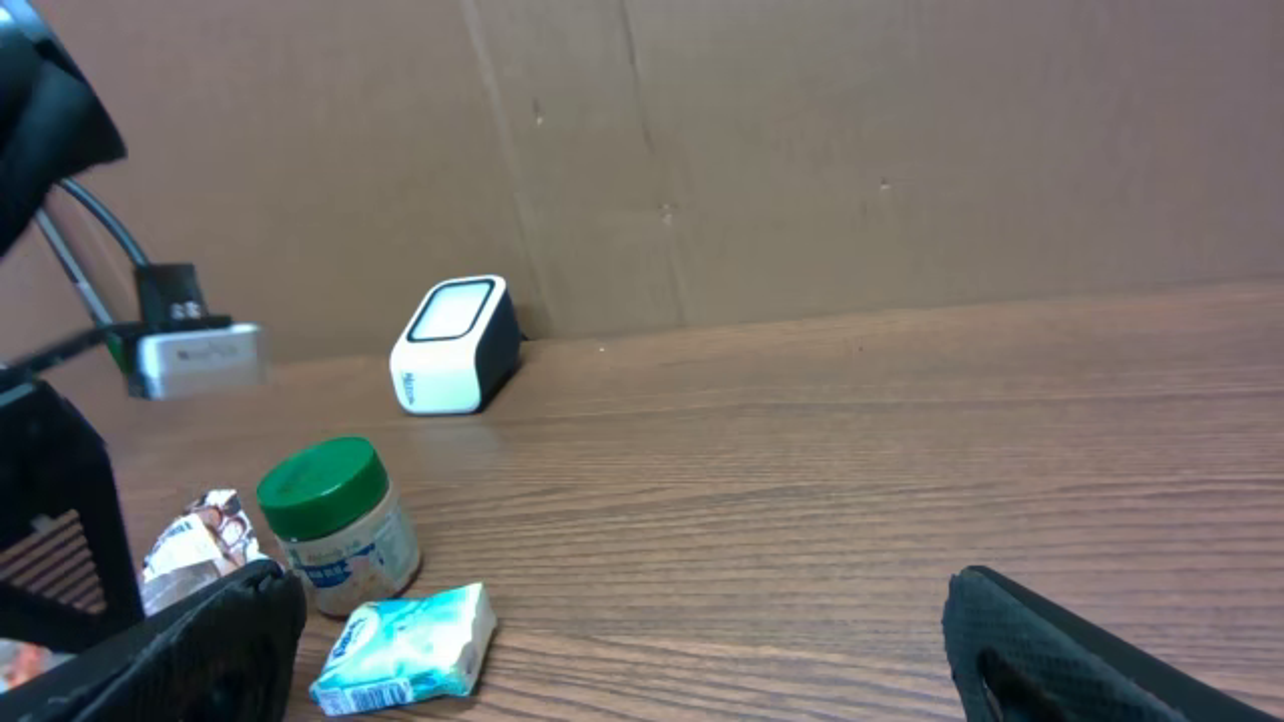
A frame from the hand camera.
- What's the camera depth reading for the small teal packet at (408, 652)? [metres] Round it. Number only.
= 0.30
- How much is the width of the white barcode scanner at (456, 349)? [metres] Round it. Number only.
= 0.12
- How far apart are the green-lidded jar at (342, 524) and the small teal packet at (408, 652) in real space, point to point? [metres] Round it. Number only.
= 0.09
